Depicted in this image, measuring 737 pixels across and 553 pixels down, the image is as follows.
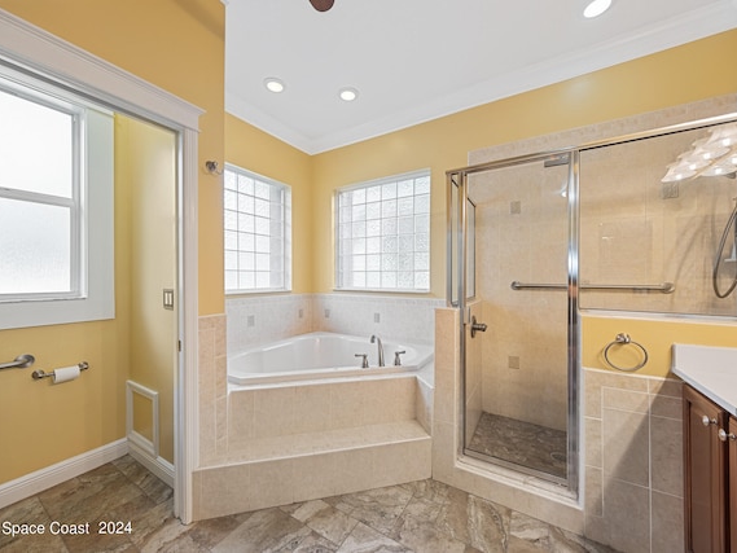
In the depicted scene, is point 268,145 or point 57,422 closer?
point 57,422

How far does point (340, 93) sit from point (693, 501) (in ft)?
10.5

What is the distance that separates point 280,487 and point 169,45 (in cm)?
235

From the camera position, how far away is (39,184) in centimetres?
174

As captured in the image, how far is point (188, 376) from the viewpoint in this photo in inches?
59.0

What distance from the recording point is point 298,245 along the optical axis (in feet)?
10.9

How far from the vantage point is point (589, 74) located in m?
2.12

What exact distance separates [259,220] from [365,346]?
1690mm

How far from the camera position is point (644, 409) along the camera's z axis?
1.35 meters

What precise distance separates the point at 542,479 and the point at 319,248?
2801 millimetres

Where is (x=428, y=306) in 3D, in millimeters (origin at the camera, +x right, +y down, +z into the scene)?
(556, 285, 2797)

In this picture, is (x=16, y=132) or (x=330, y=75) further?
(x=330, y=75)

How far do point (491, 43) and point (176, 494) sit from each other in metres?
3.31

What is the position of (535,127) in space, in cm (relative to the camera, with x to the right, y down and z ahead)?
(129, -116, 232)

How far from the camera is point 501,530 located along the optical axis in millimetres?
1462

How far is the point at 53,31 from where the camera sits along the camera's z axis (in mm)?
1060

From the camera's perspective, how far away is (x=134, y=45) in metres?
1.30

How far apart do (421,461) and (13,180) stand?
289 cm

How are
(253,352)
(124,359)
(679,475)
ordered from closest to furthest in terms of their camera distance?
(679,475), (124,359), (253,352)

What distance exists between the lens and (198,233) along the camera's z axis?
1.54m

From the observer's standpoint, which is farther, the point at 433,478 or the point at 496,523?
the point at 433,478

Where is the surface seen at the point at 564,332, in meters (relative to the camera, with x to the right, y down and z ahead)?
(1.44, 0.41, 2.20)

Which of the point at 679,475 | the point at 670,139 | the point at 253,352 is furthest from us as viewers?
the point at 253,352
